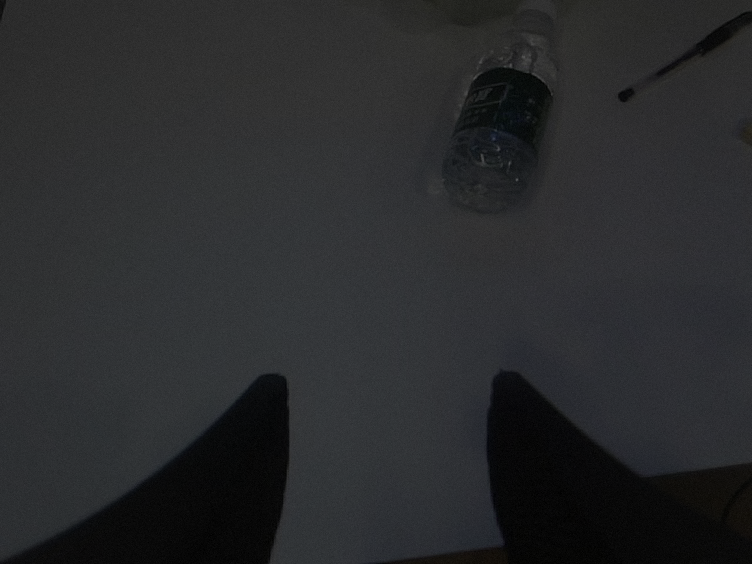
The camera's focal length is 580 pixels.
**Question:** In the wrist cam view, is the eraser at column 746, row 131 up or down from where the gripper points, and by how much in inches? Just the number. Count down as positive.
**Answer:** -0.3

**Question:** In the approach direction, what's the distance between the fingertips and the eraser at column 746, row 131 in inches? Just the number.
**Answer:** 13.1

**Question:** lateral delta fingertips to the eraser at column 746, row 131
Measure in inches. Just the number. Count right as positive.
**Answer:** +10.5

